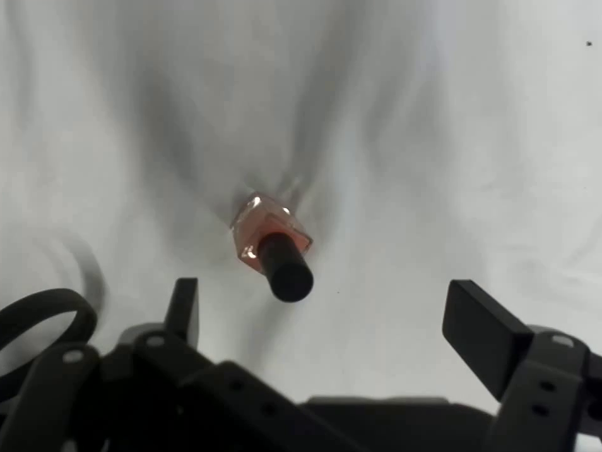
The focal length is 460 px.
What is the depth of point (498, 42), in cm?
23.5
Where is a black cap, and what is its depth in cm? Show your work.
Location: (286, 269)
Opposite edges: (266, 276), (303, 258)
Apparent size = √((303 - 266)² + (276 - 258)²) = 41 px
Real size ≈ 1.6 cm
Distance = focal length × real size / apparent size = 460 × 1.6 / 41 = 18.0 cm
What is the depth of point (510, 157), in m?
0.255
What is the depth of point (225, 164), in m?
0.243
